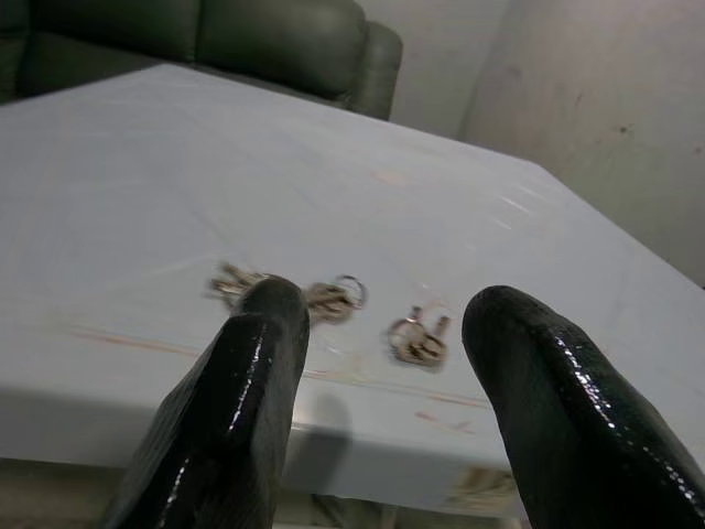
distance camera to point (x=289, y=414): 8 centimeters
distance between point (x=26, y=249) and point (x=289, y=414): 23 centimeters
point (x=101, y=294) distance from lens: 22 centimeters
